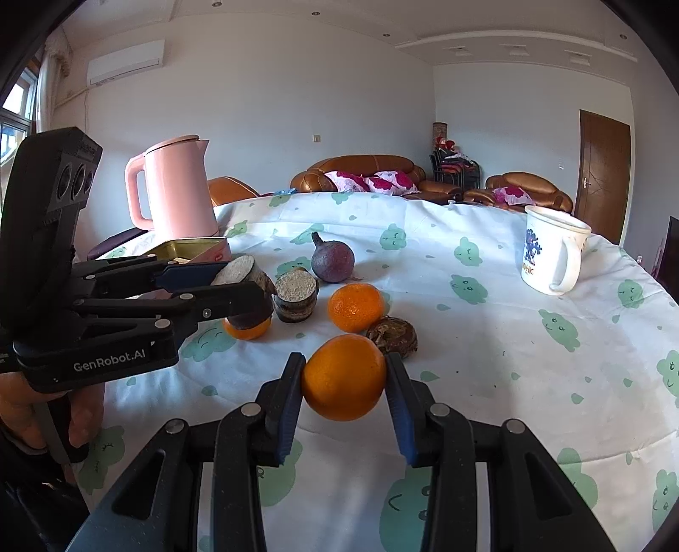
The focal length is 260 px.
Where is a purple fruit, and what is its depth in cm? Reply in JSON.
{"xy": [333, 257], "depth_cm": 28.1}
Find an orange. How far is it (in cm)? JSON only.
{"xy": [345, 374], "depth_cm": 9.7}
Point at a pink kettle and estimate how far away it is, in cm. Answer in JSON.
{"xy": [180, 202], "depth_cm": 40.2}
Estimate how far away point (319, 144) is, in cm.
275.4
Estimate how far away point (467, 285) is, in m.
0.280
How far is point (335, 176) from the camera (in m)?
2.512
